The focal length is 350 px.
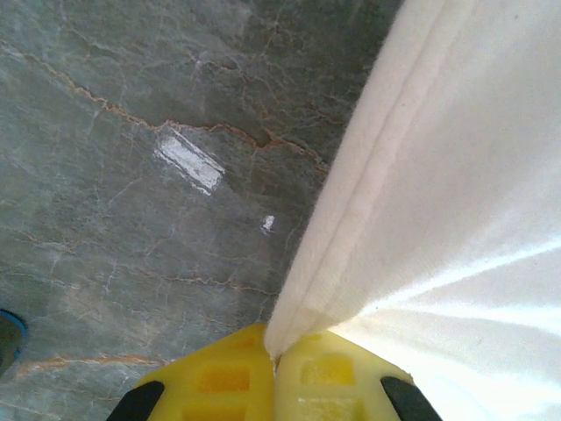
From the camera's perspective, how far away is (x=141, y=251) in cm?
12.1

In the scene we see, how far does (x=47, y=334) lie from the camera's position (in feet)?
0.487

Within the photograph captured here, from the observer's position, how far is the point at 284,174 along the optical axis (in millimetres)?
103

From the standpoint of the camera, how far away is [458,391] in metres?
0.156

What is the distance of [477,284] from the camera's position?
0.123 metres

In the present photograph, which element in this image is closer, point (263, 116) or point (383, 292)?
point (263, 116)

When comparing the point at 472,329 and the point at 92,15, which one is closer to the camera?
the point at 92,15

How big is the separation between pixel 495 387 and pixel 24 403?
0.234 meters

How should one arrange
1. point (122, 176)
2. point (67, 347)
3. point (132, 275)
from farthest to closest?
point (67, 347) > point (132, 275) > point (122, 176)

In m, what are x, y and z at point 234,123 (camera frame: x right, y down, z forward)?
(-0.011, -0.024, 0.095)

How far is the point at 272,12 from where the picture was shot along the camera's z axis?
8.0cm

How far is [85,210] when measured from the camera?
11.2cm

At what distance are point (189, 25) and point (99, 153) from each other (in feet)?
0.151

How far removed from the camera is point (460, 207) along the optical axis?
0.108 meters

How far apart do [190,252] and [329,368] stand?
6.7 centimetres

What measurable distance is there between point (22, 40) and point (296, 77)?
0.069m

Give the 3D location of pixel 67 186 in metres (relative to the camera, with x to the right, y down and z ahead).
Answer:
(-0.066, -0.008, 0.108)
